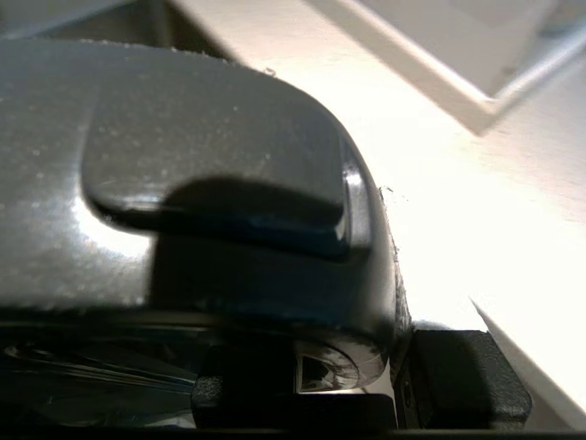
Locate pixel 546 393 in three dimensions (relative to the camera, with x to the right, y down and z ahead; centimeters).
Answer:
(24.7, 17.0, 37.3)

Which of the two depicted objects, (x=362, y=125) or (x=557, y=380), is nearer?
(x=557, y=380)

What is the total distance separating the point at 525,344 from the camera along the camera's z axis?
1.243 ft

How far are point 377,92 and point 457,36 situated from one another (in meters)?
0.121

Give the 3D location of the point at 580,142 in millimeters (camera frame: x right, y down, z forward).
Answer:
(383, -103, 512)

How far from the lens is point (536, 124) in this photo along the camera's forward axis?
1.725 ft

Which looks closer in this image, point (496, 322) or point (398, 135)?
point (496, 322)

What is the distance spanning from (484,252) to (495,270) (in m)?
0.023

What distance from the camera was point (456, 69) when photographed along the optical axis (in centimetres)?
50.9

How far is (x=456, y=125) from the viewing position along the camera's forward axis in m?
0.525

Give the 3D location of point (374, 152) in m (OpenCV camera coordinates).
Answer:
(0.104, -0.085, 0.499)

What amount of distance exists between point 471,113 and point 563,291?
9.63 inches

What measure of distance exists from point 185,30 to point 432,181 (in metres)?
0.483

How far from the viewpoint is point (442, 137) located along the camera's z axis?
0.514 metres

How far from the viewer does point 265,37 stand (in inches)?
24.18

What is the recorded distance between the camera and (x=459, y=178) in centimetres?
48.0

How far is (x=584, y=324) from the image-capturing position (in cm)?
38.9

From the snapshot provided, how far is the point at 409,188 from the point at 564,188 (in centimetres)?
19.4

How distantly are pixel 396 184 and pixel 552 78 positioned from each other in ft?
1.056

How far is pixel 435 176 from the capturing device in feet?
1.579

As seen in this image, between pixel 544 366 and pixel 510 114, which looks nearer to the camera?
pixel 544 366
